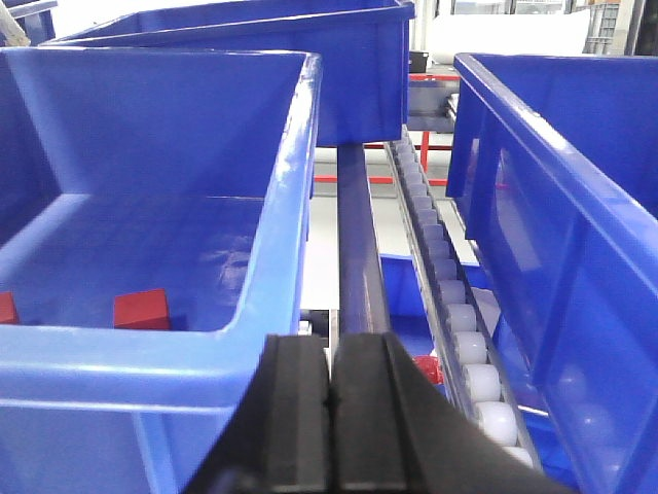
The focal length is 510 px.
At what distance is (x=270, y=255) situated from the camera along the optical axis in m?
0.189

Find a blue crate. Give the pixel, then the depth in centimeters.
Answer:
[279, 237], 20.1 centimeters

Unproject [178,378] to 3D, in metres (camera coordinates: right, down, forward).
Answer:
(-0.040, 0.039, 0.136)

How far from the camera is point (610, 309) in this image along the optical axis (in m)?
0.275

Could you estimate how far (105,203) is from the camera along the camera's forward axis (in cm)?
58.7

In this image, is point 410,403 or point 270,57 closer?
point 410,403

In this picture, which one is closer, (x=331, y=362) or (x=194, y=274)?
(x=331, y=362)

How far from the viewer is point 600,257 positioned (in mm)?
280

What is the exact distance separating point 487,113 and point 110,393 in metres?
0.404

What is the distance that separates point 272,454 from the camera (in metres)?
0.075

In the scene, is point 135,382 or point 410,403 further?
point 135,382

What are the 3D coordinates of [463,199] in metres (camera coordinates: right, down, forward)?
(0.152, -0.035, 0.576)

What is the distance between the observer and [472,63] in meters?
0.490

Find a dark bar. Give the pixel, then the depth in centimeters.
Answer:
[360, 237], 52.1 centimeters

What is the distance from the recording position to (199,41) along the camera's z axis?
61.9cm

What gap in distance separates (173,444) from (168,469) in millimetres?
15

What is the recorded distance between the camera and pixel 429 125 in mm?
1029

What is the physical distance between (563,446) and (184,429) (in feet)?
0.905

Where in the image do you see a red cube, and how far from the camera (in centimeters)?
(140,307), 36.7 centimeters

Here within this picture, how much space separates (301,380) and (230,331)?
0.202ft
